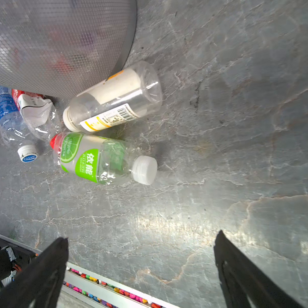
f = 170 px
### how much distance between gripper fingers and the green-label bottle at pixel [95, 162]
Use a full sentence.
The gap between the jaw tips and the green-label bottle at pixel [95, 162] is about 14.4 cm.

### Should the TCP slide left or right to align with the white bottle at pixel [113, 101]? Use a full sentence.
Horizontally, the white bottle at pixel [113, 101] is offset from the gripper to the left.

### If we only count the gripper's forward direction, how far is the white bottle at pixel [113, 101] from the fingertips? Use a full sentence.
Along where the gripper points, the separation between its tips and the white bottle at pixel [113, 101] is 15.0 cm.

